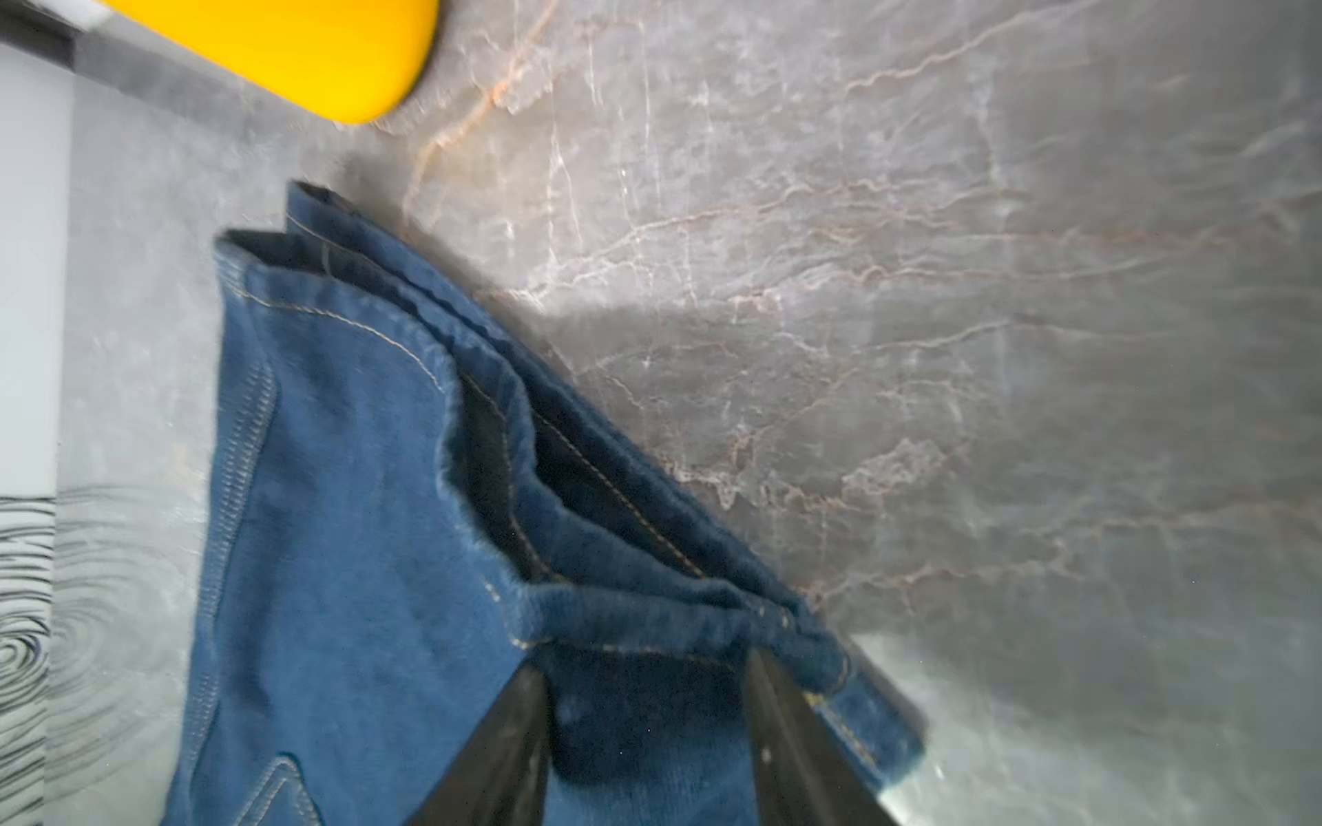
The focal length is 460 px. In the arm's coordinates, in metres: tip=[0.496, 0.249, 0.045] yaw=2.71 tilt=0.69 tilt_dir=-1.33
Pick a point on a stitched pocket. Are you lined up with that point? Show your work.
Stitched pocket: pixel (273, 793)
Going straight down, the gripper lands at: (669, 659)
Gap right in the picture: about -0.207 m
Gap up in the picture: about -0.105 m
Picture right, in the arm's axes = (cos(yaw), sin(yaw)) = (cos(2.71), sin(2.71)) = (-0.908, 0.418)
Picture up, in the arm's axes = (-sin(yaw), cos(yaw)) = (-0.418, -0.908)
Move = gap right * picture right + gap up * picture up = -0.207 * (-0.908, 0.418) + (-0.105) * (-0.418, -0.908) = (0.232, 0.009) m
New position = tip + move = (0.496, 0.249) + (0.232, 0.009) = (0.728, 0.258) m
Distance to move = sqrt(0.232^2 + 0.009^2) = 0.232 m
Lined up (within 0.02 m)? 0.232 >= 0.02, so no
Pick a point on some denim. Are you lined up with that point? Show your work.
Denim: pixel (369, 580)
Going straight down, the gripper lands at: (669, 659)
Gap right in the picture: about -0.128 m
Gap up in the picture: about -0.004 m
Picture right, in the arm's axes = (cos(yaw), sin(yaw)) = (cos(2.71), sin(2.71)) = (-0.908, 0.418)
Picture up, in the arm's axes = (-sin(yaw), cos(yaw)) = (-0.418, -0.908)
Move = gap right * picture right + gap up * picture up = -0.128 * (-0.908, 0.418) + (-0.004) * (-0.418, -0.908) = (0.118, -0.050) m
New position = tip + move = (0.496, 0.249) + (0.118, -0.050) = (0.614, 0.199) m
Distance to move = sqrt(0.118^2 + (-0.050)^2) = 0.128 m
Lined up (within 0.02 m)? 0.128 >= 0.02, so no
